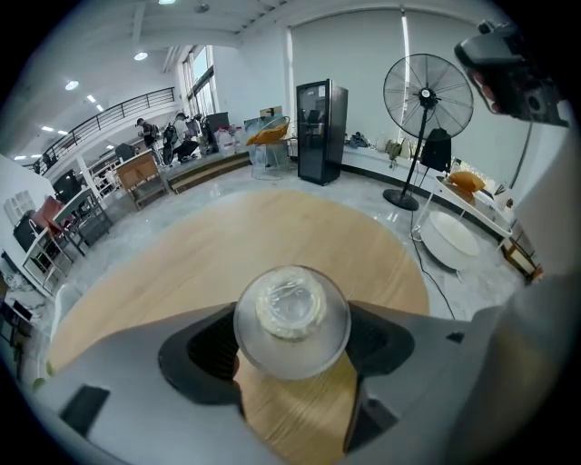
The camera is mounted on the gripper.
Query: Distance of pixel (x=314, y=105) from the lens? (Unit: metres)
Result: 1.060 metres.
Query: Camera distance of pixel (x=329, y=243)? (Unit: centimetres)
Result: 21.8 centimetres.
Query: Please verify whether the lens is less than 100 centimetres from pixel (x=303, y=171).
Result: No.
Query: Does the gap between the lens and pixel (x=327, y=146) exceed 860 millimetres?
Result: Yes.
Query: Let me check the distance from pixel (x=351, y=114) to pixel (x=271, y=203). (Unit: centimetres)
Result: 229.0 centimetres.
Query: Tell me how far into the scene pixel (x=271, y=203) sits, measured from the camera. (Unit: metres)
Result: 0.321 metres.
